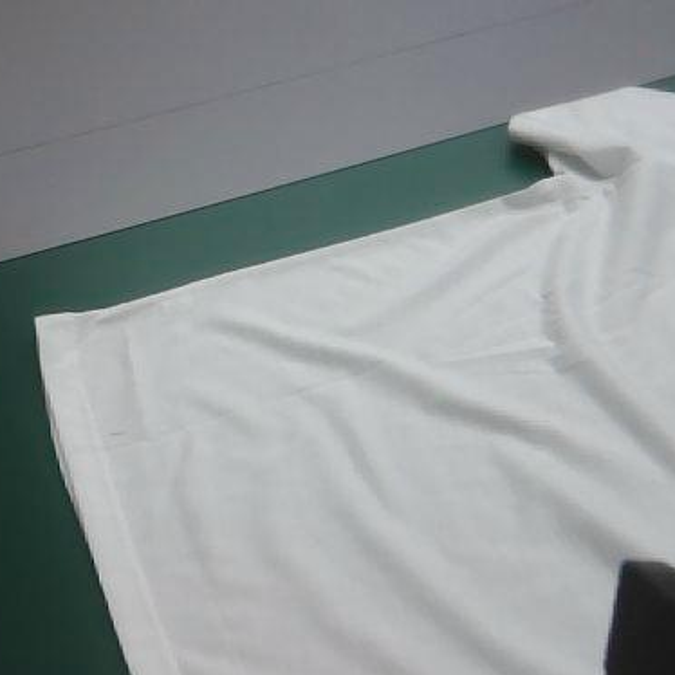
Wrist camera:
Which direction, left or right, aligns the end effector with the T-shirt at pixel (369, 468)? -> Right, as far as I can tell.
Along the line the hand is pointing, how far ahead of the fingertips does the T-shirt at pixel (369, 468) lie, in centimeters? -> I'd say 34.0 centimeters.
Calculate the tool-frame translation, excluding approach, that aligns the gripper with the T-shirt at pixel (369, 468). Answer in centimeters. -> It's 4.8 centimeters right and 14.2 centimeters down in the gripper's frame.
